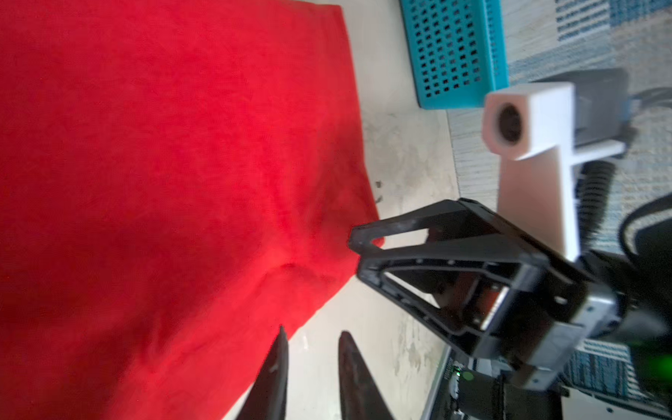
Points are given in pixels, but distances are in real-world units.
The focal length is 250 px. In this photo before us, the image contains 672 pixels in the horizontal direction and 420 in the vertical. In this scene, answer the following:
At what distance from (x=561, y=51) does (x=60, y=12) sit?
0.674 m

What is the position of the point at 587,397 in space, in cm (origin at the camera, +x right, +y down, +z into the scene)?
(31.1, 21.9, 35.8)

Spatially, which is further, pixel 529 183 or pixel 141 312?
pixel 529 183

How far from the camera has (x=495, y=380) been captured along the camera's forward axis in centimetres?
41.6

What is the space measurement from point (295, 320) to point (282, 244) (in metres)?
0.048

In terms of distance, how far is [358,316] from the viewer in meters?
0.258

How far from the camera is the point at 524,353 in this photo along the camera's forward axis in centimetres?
13.7

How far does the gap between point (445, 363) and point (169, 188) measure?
1.600 feet

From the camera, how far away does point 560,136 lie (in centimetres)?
12.7

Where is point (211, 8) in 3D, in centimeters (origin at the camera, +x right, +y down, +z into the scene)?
(-6.2, -9.4, 11.6)

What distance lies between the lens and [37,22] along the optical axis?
0.073 m

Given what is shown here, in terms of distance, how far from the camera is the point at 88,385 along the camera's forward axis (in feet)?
0.282

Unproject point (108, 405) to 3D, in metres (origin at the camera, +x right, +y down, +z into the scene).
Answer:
(-0.085, 0.068, 0.089)

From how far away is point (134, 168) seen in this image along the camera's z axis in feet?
0.307

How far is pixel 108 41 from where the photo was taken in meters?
0.087

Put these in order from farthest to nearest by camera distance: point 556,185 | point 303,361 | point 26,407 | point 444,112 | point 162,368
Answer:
point 444,112
point 303,361
point 556,185
point 162,368
point 26,407

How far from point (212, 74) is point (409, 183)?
30.7 centimetres

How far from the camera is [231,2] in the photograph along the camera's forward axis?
0.124 m

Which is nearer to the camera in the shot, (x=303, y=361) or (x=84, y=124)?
(x=84, y=124)

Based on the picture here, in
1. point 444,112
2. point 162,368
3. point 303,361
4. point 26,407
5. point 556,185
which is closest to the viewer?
point 26,407

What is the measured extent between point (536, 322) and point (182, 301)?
0.548ft

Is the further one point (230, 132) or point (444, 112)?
point (444, 112)

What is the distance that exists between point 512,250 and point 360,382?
0.344 ft
